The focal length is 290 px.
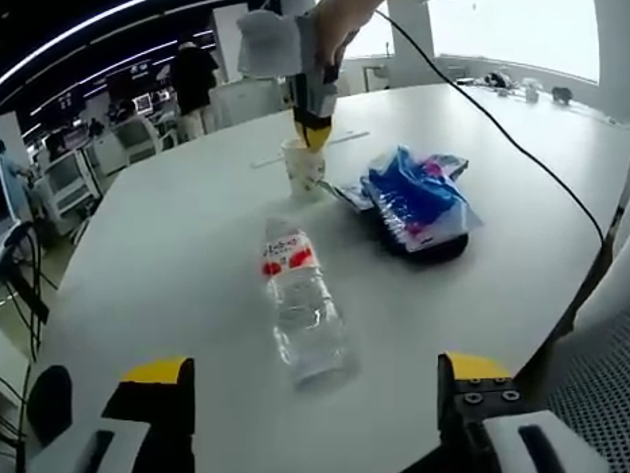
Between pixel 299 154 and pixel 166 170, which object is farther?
pixel 166 170

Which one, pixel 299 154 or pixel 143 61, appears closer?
pixel 299 154

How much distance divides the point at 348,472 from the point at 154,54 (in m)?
6.50

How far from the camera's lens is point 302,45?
0.773 feet

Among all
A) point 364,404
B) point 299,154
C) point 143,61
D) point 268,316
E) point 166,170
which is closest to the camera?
point 364,404

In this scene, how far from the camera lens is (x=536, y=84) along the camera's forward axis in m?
1.15

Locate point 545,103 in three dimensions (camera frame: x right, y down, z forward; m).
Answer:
(1.105, -0.635, 0.918)

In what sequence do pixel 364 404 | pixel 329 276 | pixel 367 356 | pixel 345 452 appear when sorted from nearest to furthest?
pixel 345 452 < pixel 364 404 < pixel 367 356 < pixel 329 276

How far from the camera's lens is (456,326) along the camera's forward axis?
21.0cm

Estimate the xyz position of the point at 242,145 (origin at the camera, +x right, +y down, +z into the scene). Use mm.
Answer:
(-211, -265, 785)

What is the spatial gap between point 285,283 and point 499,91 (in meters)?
1.57

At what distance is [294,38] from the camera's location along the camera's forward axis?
0.23 meters

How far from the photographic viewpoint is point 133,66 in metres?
2.44

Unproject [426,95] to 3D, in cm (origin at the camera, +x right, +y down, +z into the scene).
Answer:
(48.0, -60.8, 105.6)

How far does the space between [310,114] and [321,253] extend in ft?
0.55

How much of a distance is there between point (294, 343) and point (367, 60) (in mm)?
3929

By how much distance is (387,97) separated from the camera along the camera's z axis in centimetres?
107.9

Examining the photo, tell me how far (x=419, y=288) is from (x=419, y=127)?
1.818 ft

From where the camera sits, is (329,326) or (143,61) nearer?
(329,326)

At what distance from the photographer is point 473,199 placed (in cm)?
35.6

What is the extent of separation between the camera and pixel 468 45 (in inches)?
76.76

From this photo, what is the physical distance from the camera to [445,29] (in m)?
2.05

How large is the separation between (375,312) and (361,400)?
83 mm
